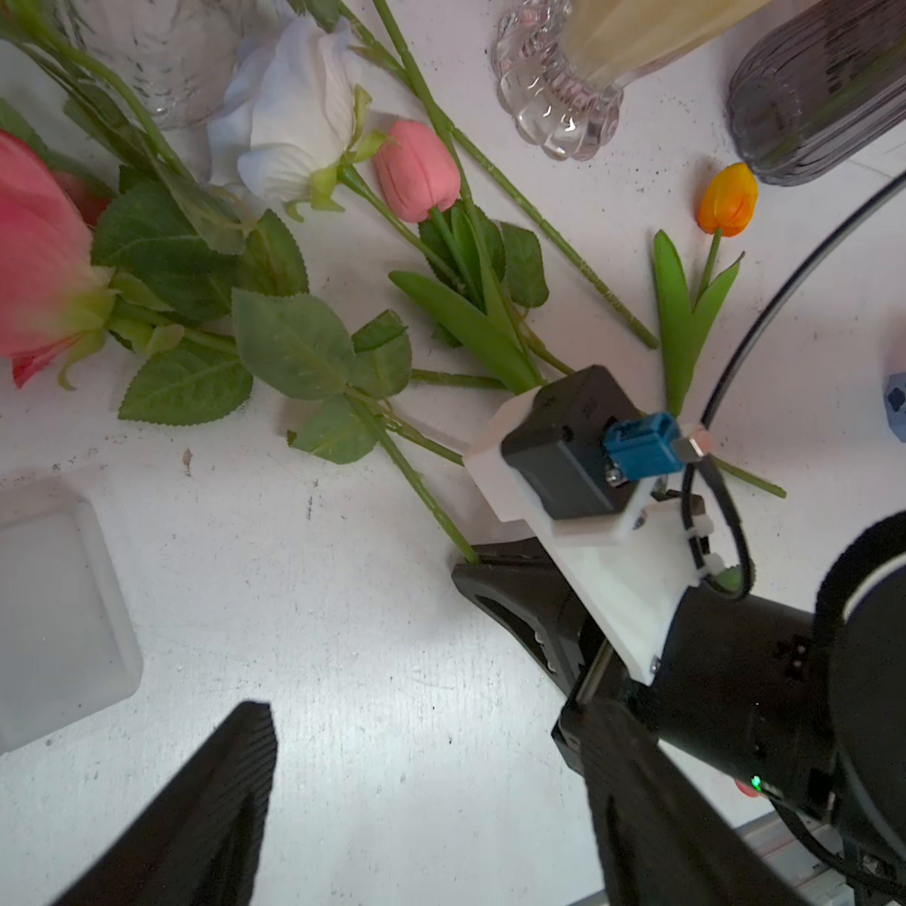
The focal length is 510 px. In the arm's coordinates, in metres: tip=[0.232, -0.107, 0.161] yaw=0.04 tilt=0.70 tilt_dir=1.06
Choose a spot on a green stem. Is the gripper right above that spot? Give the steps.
Green stem: at (364, 410)
Spot straight below the gripper: (291, 600)
Error right in the picture ≈ 0.027 m
Error up in the picture ≈ 0.081 m
Picture right, in the arm's axes = (cos(yaw), sin(yaw)) = (cos(0.04), sin(0.04)) = (0.999, 0.040)
Picture up, in the arm's axes = (-sin(yaw), cos(yaw)) = (-0.040, 0.999)
Move = error right × picture right + error up × picture up = 0.027 × (0.999, 0.040) + 0.081 × (-0.040, 0.999) = (0.024, 0.082) m
Target = tip + move = (0.232, -0.107) + (0.024, 0.082) = (0.256, -0.025) m
Distance to move = √(0.024² + 0.082²) = 0.085 m
Lined up (within 0.02 m)? 0.085 ≥ 0.02, so no
